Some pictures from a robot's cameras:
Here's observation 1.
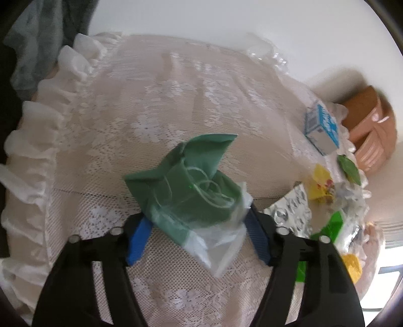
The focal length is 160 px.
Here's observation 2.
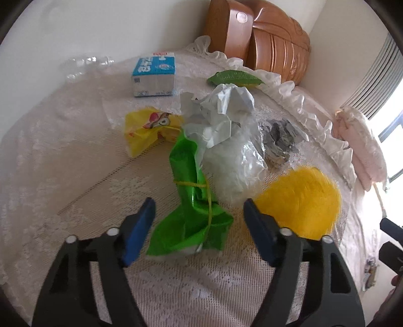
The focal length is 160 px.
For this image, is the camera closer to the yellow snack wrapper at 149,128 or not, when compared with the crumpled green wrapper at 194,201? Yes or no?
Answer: no
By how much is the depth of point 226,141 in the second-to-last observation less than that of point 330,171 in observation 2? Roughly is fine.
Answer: 109 mm
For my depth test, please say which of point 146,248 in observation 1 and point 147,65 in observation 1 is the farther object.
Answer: point 147,65 in observation 1
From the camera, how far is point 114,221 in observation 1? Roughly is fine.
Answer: approximately 113 mm
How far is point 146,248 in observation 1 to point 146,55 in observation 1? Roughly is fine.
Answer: approximately 248 mm
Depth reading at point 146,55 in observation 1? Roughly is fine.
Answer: approximately 182 mm
